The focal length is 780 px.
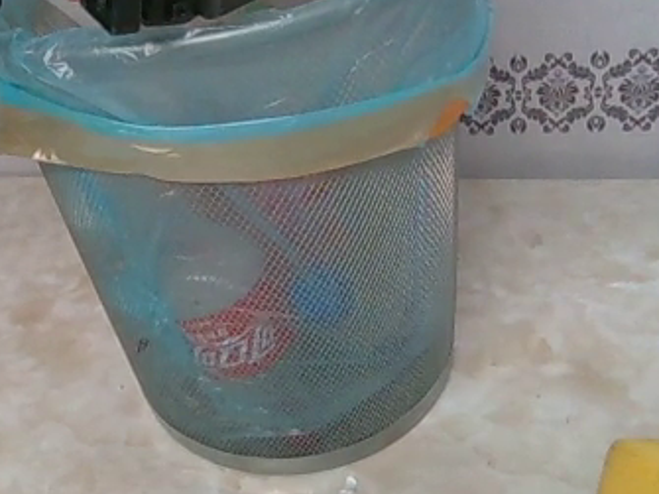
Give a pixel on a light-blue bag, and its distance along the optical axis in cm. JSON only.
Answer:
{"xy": [183, 52], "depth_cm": 27.5}

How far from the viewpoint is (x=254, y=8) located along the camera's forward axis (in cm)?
28.1

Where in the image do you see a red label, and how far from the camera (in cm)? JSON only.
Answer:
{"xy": [240, 343], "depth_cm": 39.2}

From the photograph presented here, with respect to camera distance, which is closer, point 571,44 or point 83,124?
point 83,124

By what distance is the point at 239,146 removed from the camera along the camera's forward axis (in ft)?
0.991

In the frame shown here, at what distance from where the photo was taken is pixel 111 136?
30.2cm

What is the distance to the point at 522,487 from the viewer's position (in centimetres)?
44.6

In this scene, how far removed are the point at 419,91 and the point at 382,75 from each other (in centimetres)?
2.2

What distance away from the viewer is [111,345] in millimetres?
566

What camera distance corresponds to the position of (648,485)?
9.2cm

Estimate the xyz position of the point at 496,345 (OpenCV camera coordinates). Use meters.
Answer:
(0.107, 0.063, 0.530)

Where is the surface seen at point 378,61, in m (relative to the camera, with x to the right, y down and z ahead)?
(0.019, -0.072, 0.303)

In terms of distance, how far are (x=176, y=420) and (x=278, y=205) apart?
200mm

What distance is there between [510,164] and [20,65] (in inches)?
18.99

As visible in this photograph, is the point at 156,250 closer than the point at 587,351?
Yes

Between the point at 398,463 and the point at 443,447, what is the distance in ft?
0.093

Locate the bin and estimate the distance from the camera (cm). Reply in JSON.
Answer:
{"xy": [260, 300], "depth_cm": 37.2}

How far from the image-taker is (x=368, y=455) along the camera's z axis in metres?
0.468

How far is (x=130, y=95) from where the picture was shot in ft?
0.942

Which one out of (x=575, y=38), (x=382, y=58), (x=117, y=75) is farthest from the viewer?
(x=575, y=38)
